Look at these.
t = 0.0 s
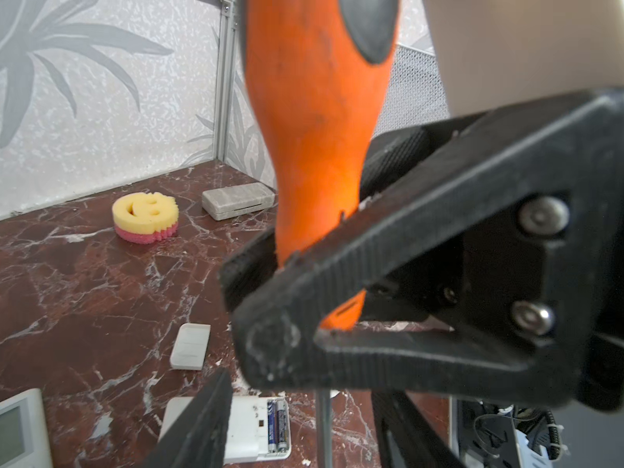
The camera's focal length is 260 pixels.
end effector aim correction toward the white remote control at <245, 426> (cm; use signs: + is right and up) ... [-5.7, -20.1]
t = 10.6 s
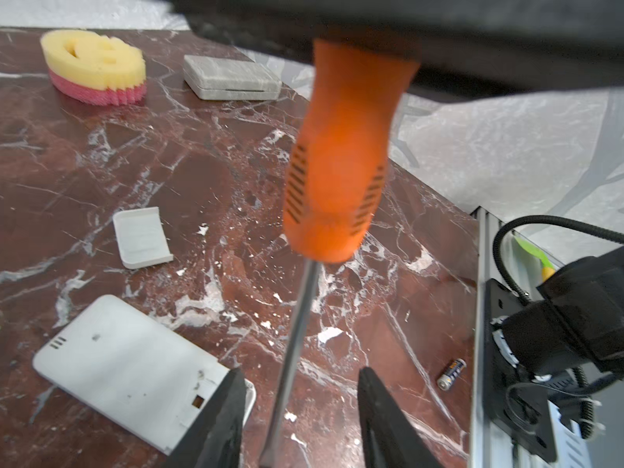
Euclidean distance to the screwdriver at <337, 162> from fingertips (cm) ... 7.6
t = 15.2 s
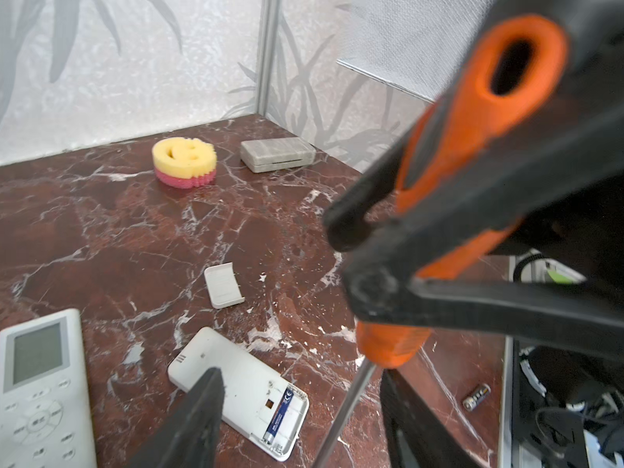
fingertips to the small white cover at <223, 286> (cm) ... 25.1
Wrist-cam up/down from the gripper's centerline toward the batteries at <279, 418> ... down
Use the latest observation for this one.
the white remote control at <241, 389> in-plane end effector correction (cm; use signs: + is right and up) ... [-5.4, -14.0]
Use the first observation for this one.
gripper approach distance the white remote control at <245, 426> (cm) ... 9.9
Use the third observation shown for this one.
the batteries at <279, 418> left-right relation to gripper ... left
